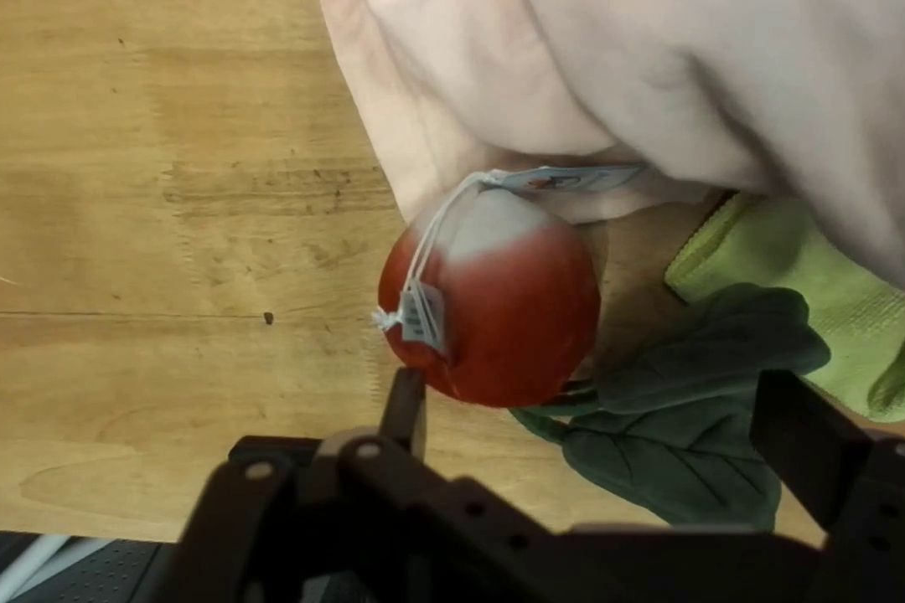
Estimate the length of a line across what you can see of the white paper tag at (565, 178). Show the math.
Physical size ≈ 4.8 cm
Edge pixels: (497, 181), (632, 177)
Size in pixels = sqrt((632 - 497)^2 + (181 - 177)^2) = 135 px
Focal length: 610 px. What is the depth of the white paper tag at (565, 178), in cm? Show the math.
Depth = focal length * physical size / size in pixels = 610 * 4.8 / 135 = 21.7 cm
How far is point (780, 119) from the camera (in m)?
0.15
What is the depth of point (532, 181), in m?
0.21
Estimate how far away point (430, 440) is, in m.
0.31
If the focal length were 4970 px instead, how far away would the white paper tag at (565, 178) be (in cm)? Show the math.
Depth = focal length * physical size / size in pixels = 4970 * 4.8 / 135 = 176.7 cm
